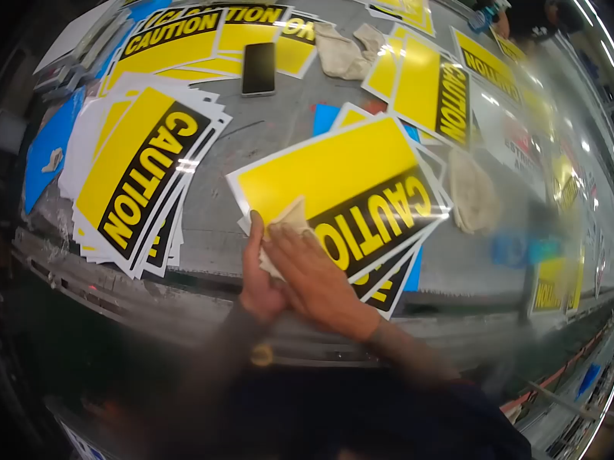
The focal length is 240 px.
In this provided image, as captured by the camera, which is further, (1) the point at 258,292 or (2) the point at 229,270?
(2) the point at 229,270

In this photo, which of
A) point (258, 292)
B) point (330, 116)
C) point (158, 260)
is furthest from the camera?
point (330, 116)

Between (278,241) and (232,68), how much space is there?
386mm

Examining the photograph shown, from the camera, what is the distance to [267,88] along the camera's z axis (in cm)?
40.7

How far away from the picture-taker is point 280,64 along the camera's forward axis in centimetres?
42.2

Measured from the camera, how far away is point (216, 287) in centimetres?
54.4

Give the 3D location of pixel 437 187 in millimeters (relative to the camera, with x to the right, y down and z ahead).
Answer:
(263, -88, 419)

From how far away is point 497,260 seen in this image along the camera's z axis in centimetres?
45.1

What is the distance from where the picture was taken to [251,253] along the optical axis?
0.321 m

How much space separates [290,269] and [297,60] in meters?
0.444

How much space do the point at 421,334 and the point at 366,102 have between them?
1.655ft

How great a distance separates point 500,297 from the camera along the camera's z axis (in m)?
0.446

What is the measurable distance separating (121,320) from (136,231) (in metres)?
0.201

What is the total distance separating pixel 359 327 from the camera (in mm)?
303

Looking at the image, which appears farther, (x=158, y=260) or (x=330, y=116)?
(x=330, y=116)

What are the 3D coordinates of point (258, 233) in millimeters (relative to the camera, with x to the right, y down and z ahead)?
(-68, 5, 325)

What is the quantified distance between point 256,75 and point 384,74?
287mm

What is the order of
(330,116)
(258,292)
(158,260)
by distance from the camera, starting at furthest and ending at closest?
(330,116), (158,260), (258,292)

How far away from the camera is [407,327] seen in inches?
16.29

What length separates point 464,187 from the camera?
1.475 ft

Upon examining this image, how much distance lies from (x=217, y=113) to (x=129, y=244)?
309 mm

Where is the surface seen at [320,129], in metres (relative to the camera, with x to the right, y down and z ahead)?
(0.024, -0.191, 0.419)
